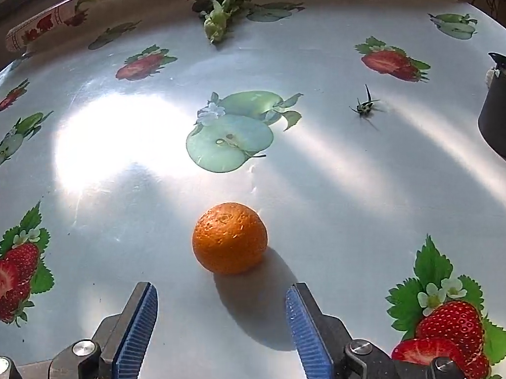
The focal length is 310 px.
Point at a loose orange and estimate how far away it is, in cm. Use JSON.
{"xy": [229, 237], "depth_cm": 13.1}
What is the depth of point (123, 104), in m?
0.27
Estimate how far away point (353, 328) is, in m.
0.12
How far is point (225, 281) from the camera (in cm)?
14.8
